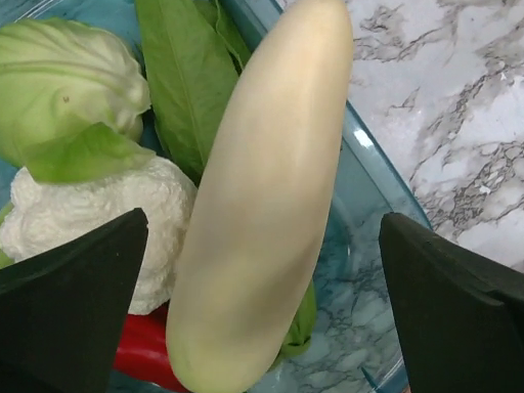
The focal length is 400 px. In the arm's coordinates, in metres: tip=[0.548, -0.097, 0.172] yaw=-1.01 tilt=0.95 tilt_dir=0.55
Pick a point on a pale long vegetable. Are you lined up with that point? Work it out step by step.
Pale long vegetable: at (279, 105)
Where the gripper would land if lowered straight down: (265, 220)
Gap right in the picture: about 0.006 m
Gap up in the picture: about 0.045 m
Picture right, in the arm's axes = (cos(yaw), sin(yaw)) = (cos(-1.01), sin(-1.01)) = (0.532, -0.847)
Picture up, in the arm's axes = (-sin(yaw), cos(yaw)) = (0.847, 0.532)
Move = gap right * picture right + gap up * picture up = 0.006 * (0.532, -0.847) + 0.045 * (0.847, 0.532) = (0.041, 0.019) m
New position = tip + move = (0.548, -0.097) + (0.041, 0.019) = (0.589, -0.078) m
Distance to move = sqrt(0.041^2 + 0.019^2) = 0.045 m
Lined up (within 0.02 m)? 0.045 >= 0.02, so no
